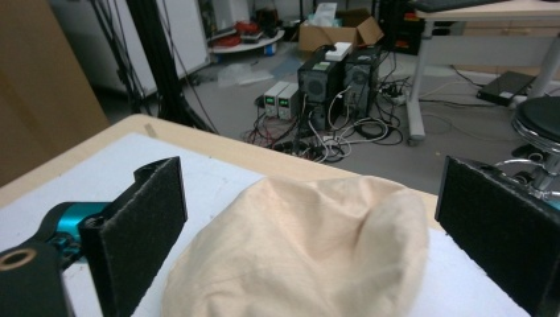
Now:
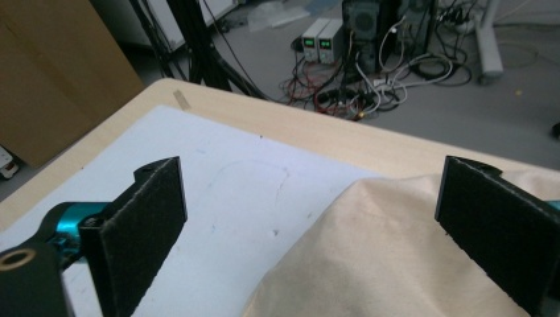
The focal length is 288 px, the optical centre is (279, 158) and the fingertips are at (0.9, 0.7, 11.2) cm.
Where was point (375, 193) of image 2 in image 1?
[276, 185]
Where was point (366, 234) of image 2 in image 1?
[265, 207]
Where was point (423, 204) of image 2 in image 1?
[303, 191]
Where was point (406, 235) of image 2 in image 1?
[292, 211]
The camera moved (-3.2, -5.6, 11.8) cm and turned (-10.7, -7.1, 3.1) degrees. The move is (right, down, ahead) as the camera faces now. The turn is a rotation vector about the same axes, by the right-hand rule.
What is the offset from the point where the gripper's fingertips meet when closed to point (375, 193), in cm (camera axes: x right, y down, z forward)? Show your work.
In image 1: (276, 185)
Lens distortion: small
Corrected for the turn = (276, 185) rotated by (10.7, 7.1, -3.1) degrees = (312, 130)
Parallax in x = 312 − 375 = -63 px
Pixels from centre = 312 − 279 = 33 px
Depth = (focal length × move right − pixels from centre × move ahead) / parallax = (288 × (-3.2) − 33 × 11.8) / (-63) = (-921.6 − 389.4) / (-63) = -1311 / (-63) = 20.8 cm
Right of the camera = (x − centre x) × depth / focal length = (375 − 279) × 20.8 / 288 = 6.9 cm
Down from the camera = (y − centre y) × depth / focal length = (193 − 158) × 20.8 / 288 = 2.5 cm
From the fingertips = (right, down, depth) − fingertips = (6.9, 2.5, 20.8) − (0.9, 0.7, 11.2) = (6.0, 1.8, 9.6) cm
Is that point where the fingertips would close? no
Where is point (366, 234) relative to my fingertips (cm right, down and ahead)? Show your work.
In image 1: (265, 207)
Lens distortion: small
Corrected for the turn = (265, 207) rotated by (10.7, 7.1, -3.1) degrees = (302, 152)
Parallax in y = 152 − 234 = -82 px
Pixels from centre = 152 − 158 = -6 px
Depth = (focal length × move down − pixels from centre × move ahead) / parallax = (288 × (-5.6) − (-6) × 11.8) / (-82) = (-1612.8 − (-70.8)) / (-82) = -1542 / (-82) = 18.8 cm
Right of the camera = (x − centre x) × depth / focal length = (366 − 279) × 18.8 / 288 = 5.7 cm
Down from the camera = (y − centre y) × depth / focal length = (234 − 158) × 18.8 / 288 = 5.0 cm
From the fingertips = (right, down, depth) − fingertips = (5.7, 5.0, 18.8) − (0.9, 0.7, 11.2) = (4.8, 4.3, 7.6) cm
Is that point where the fingertips would close? no
